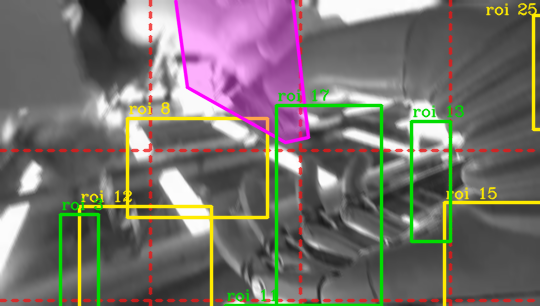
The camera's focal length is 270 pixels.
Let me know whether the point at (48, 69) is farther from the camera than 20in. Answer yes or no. no
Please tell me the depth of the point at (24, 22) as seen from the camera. 7.9in
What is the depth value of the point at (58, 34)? 8.3in
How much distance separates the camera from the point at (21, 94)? 8.0in
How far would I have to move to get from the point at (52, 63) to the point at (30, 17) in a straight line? 1.4in
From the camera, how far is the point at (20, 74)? 7.9in
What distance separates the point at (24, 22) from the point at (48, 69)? 1.4in
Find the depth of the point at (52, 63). 8.2in
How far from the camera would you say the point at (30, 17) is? 7.9in
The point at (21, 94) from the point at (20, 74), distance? 0.6in
